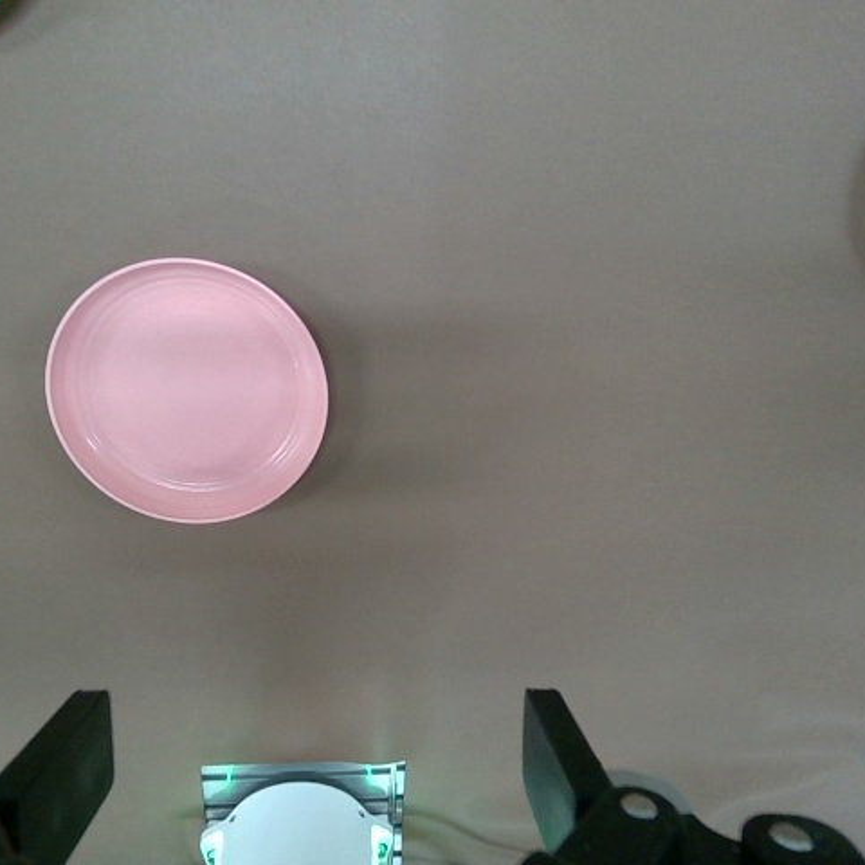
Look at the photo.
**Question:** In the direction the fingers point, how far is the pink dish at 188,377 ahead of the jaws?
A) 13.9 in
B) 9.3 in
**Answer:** A) 13.9 in

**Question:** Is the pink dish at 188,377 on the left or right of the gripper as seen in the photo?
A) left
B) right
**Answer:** A) left

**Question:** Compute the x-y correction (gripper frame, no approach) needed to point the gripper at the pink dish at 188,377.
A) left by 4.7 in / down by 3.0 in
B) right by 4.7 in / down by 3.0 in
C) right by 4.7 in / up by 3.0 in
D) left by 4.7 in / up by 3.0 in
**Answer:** D) left by 4.7 in / up by 3.0 in

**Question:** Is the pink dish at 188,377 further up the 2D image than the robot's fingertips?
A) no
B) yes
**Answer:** B) yes

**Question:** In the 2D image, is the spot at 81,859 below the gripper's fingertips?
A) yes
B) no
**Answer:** A) yes

